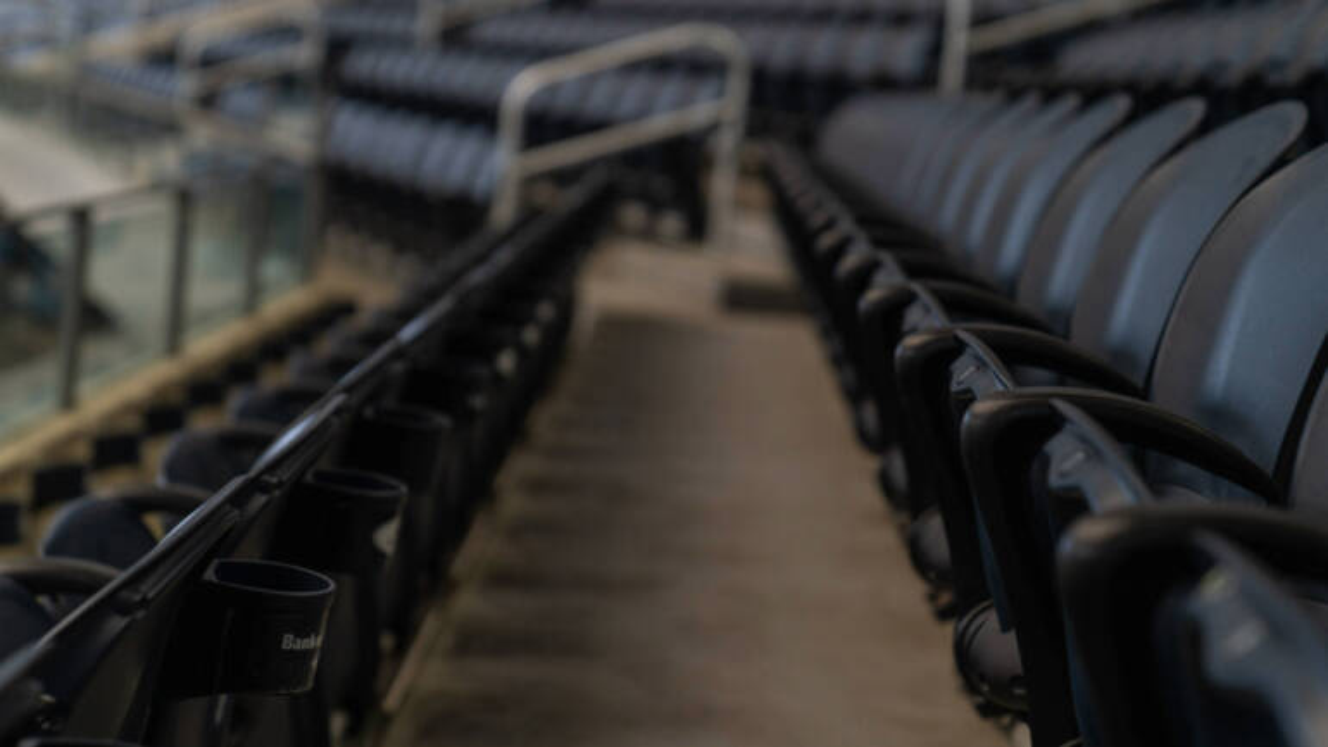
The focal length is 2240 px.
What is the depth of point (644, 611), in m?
2.893
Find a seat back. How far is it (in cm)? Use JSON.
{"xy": [1173, 233], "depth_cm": 229.4}
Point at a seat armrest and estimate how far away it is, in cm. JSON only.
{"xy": [1111, 432], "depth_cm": 191.1}
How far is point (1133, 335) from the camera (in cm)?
231.0
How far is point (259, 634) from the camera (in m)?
1.929
